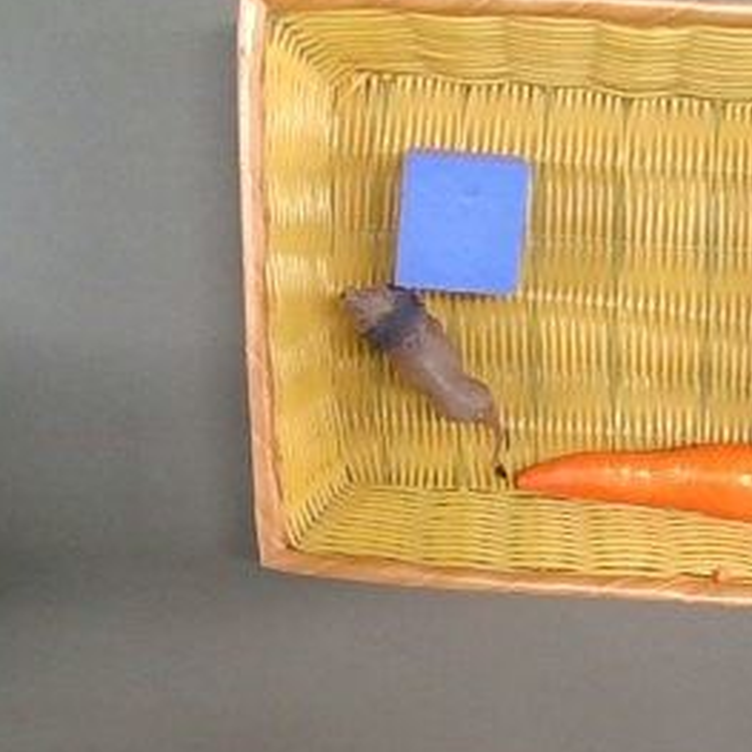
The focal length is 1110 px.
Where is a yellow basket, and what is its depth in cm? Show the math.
Position in the image: (293, 293)
Edge pixels: (633, 596), (664, 5)
Size in pixels = √((664 − 633)² + (596 − 5)²) = 592 px
Actual size ≈ 28.2 cm
Distance = focal length × actual size ÷ size in pixels = 1110 × 28.2 ÷ 592 = 52.9 cm
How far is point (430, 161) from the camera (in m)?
0.516
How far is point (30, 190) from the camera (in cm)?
58.9
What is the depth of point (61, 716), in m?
0.653
